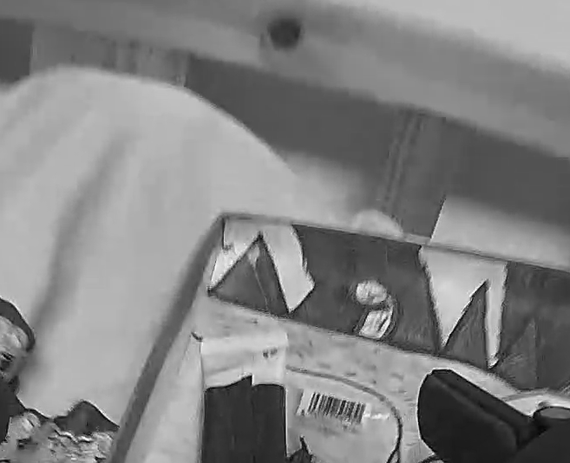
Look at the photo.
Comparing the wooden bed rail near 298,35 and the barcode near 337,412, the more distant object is the wooden bed rail.
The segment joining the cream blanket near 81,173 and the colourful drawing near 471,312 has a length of 23.8cm.
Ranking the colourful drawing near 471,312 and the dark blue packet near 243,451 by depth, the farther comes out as the colourful drawing.
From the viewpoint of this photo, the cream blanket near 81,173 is 34.7cm away.
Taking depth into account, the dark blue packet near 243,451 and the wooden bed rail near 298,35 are 25.6cm apart.
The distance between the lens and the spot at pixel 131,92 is 38.8cm.
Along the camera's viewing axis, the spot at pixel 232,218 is 37.2cm out.
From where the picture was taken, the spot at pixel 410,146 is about 41.4cm away.
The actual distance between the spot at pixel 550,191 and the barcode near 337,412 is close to 23.6cm.
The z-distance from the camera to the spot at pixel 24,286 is 29.6cm.
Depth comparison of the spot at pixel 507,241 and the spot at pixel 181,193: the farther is the spot at pixel 507,241.
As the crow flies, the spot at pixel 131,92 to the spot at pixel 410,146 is 18.3cm.
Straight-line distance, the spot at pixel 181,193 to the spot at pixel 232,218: 3.3cm.
